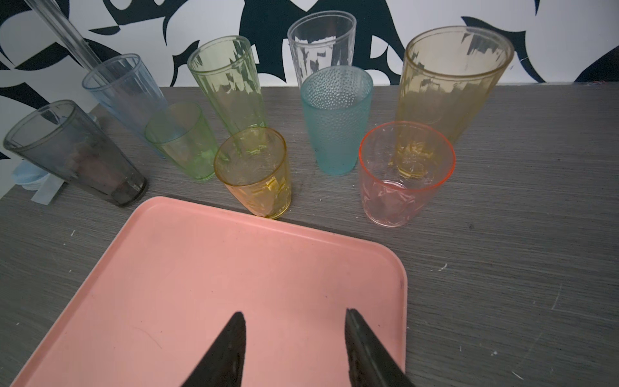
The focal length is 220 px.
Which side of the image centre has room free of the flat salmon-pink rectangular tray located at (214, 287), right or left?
Right
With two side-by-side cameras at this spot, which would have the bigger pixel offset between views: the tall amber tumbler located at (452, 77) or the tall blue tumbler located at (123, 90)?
The tall amber tumbler
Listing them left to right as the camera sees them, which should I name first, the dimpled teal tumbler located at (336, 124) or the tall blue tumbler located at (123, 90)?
The tall blue tumbler
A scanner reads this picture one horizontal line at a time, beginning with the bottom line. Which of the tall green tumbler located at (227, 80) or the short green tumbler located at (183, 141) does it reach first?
The short green tumbler
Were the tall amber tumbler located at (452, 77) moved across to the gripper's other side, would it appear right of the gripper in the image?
No
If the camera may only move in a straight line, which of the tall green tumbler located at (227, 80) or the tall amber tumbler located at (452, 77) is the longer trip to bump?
The tall green tumbler
